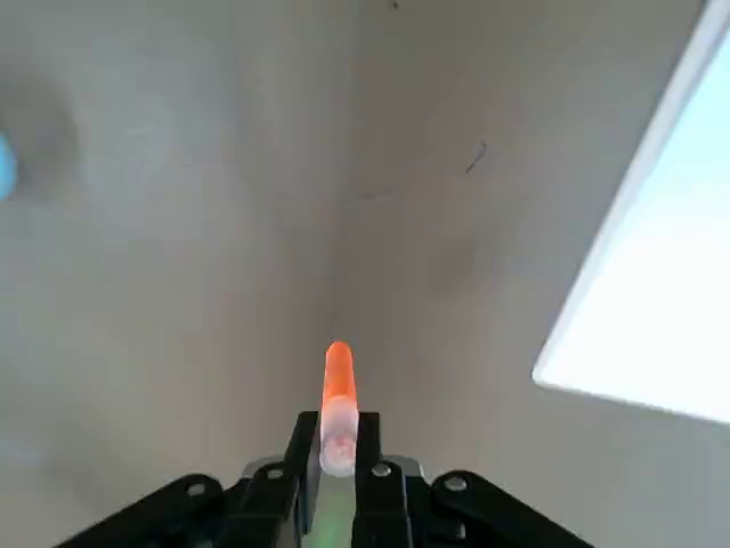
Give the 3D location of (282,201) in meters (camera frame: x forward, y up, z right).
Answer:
(0.304, 0.051, -0.058)

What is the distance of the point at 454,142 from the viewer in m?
0.265

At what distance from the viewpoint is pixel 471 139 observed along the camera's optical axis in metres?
0.262

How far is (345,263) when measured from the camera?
323 mm

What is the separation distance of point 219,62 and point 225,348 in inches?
9.21

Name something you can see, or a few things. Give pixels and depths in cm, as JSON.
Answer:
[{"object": "clipboard", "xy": [650, 275], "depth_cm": 28.9}, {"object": "orange pencil", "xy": [338, 383], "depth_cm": 17.6}]

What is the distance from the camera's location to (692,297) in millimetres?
293

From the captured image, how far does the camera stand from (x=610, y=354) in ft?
1.077

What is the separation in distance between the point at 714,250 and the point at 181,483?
318mm

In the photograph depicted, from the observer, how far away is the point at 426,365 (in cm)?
36.4

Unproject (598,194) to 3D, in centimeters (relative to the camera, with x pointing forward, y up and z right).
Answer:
(26.7, 5.0, 14.1)

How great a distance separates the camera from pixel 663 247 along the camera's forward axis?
0.277m

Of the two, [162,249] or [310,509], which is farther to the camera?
[162,249]

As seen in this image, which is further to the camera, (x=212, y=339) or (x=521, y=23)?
(x=212, y=339)

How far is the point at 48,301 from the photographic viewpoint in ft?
1.289

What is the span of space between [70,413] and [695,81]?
613mm

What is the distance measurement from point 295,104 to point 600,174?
0.614 feet

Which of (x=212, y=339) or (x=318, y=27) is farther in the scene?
(x=212, y=339)
